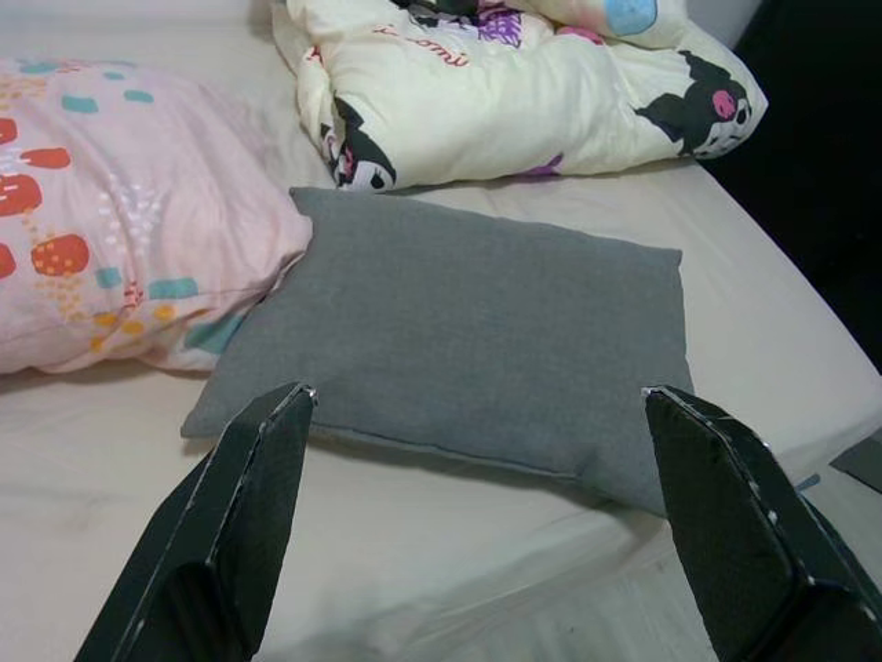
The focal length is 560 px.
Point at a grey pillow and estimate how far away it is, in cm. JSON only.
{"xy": [460, 334], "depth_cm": 42.8}
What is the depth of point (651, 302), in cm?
48.9
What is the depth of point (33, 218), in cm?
39.3
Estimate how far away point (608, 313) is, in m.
0.464
